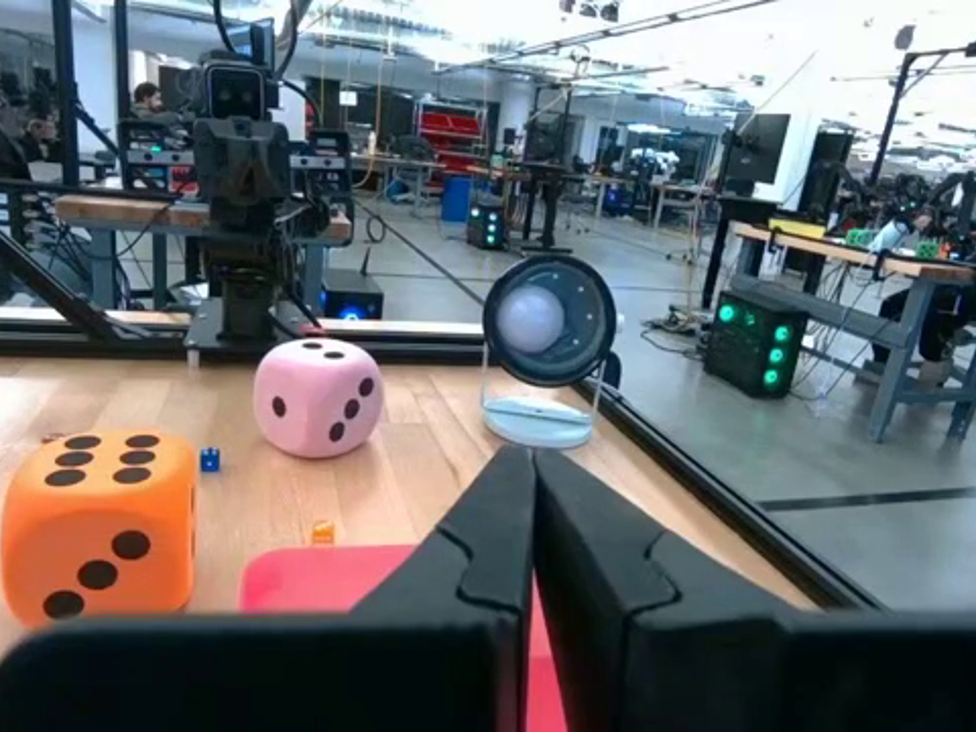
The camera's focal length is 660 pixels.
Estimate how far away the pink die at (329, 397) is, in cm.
53.4
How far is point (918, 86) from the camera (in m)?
3.609
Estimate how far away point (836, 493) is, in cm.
246.2
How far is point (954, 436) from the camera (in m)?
3.195
